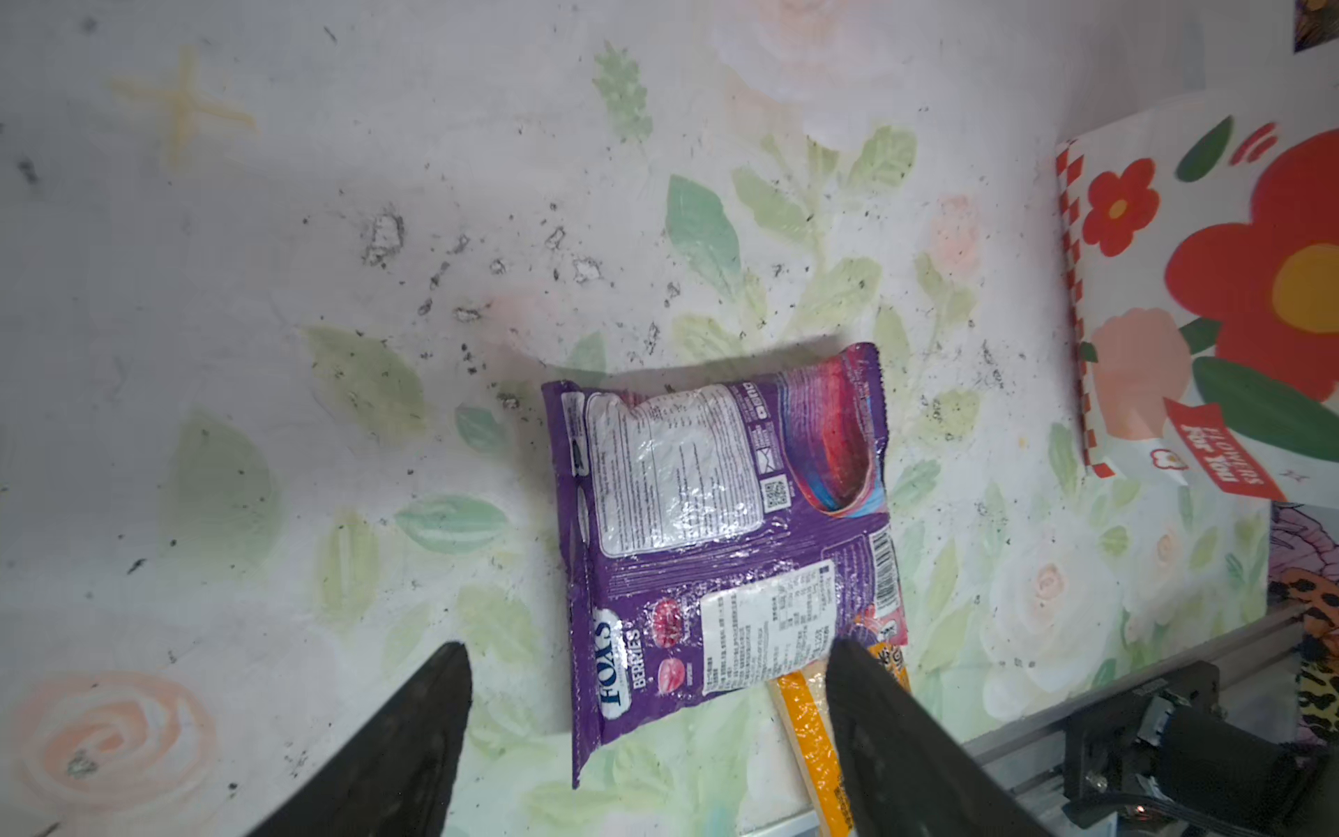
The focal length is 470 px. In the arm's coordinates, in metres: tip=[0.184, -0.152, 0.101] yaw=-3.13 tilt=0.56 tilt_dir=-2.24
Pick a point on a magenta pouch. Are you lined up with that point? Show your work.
Magenta pouch: at (727, 542)
Where the gripper would land: (580, 554)
Offset right in the image: about 0.053 m
Offset up in the image: about 0.000 m
Image right, in the arm's axes = (cos(yaw), sin(yaw)) = (cos(-3.13), sin(-3.13)) = (-1.000, -0.012)
Image up, in the arm's axes = (-sin(yaw), cos(yaw)) = (0.012, -1.000)
Move = offset right * image right + offset up * image up = 0.053 * (-1.000, -0.012) + 0.000 * (0.012, -1.000) = (-0.053, -0.001) m
Goal = tip + move = (0.184, -0.152) + (-0.053, -0.001) = (0.131, -0.153) m
Distance to move = sqrt((-0.053)^2 + (-0.001)^2) = 0.053 m
Lined up (within 0.02 m)? 0.053 >= 0.02, so no
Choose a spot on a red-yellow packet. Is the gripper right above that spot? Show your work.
Red-yellow packet: at (797, 690)
Where the gripper would land: (580, 554)
Offset right in the image: about 0.101 m
Offset up in the image: about -0.074 m
Image right, in the arm's axes = (cos(yaw), sin(yaw)) = (cos(-3.13), sin(-3.13)) = (-1.000, -0.012)
Image up, in the arm's axes = (-sin(yaw), cos(yaw)) = (0.012, -1.000)
Move = offset right * image right + offset up * image up = 0.101 * (-1.000, -0.012) + (-0.074) * (0.012, -1.000) = (-0.102, 0.073) m
Goal = tip + move = (0.184, -0.152) + (-0.102, 0.073) = (0.082, -0.079) m
Distance to move = sqrt((-0.102)^2 + 0.073^2) = 0.125 m
Lined up (within 0.02 m)? 0.125 >= 0.02, so no
